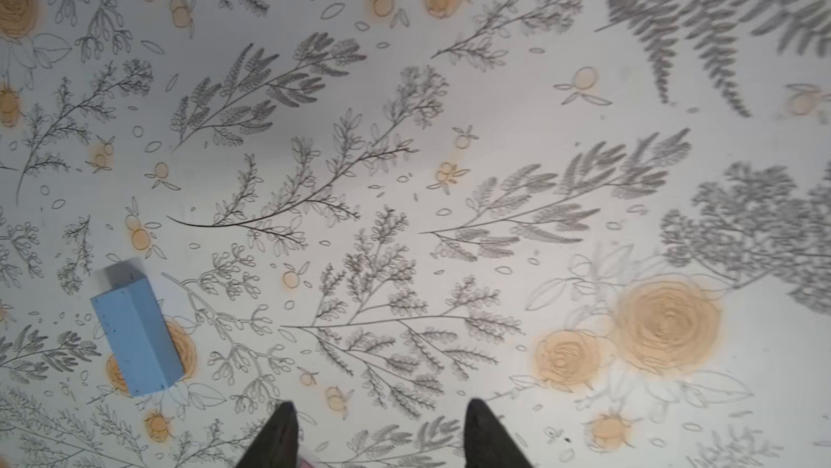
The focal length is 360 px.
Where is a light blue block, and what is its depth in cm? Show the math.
Location: (127, 309)
Opposite edges: (118, 288), (159, 390)
Span in pixels = √((159 - 118)² + (390 - 288)²) = 110 px
Physical span ≈ 6.0 cm
Depth = focal length · physical span / span in pixels = 360 · 6.0 / 110 = 19.6 cm
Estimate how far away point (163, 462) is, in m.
0.24
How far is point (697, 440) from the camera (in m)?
0.16
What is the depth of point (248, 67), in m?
0.17
